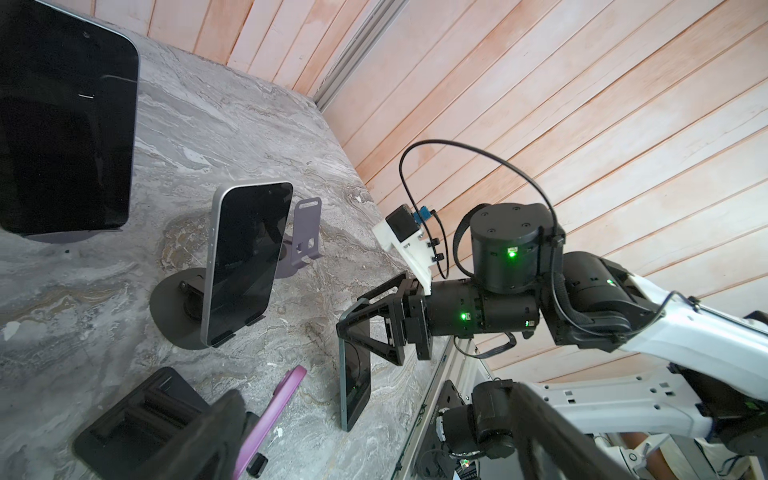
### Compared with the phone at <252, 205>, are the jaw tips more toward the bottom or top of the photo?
bottom

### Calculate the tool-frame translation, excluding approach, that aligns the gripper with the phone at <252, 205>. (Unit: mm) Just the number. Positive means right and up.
(-93, 22)

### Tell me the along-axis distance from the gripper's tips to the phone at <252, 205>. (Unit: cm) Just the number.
12.9

